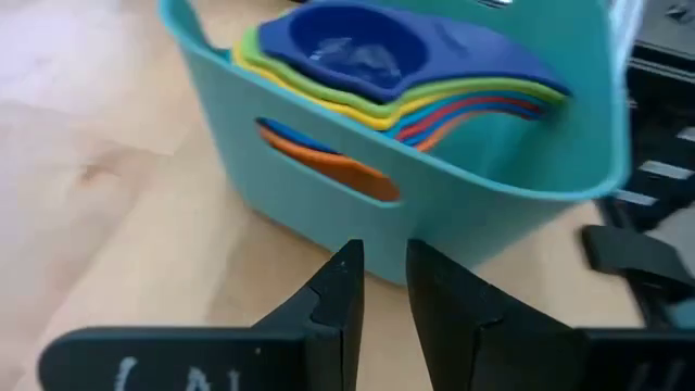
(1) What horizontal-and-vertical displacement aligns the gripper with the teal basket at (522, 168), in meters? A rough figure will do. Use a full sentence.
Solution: To aim the arm at the teal basket, jog it 0.06 m to the right and 0.02 m up.
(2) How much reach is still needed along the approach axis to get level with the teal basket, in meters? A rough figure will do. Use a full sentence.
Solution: In the pointing direction, the distance still to close between the jaws and the teal basket is 0.04 m.
